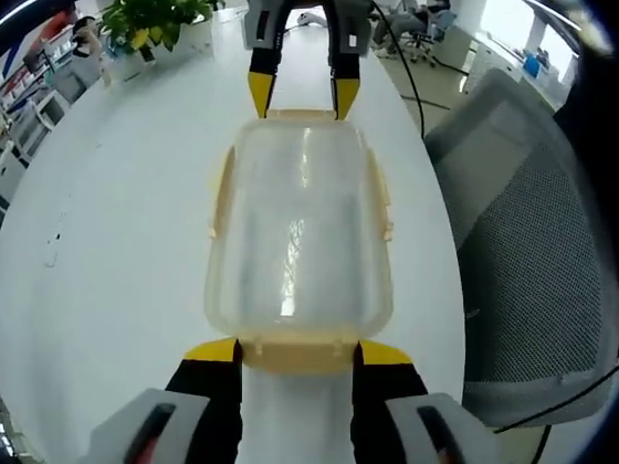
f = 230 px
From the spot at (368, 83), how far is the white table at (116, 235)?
49.9cm.
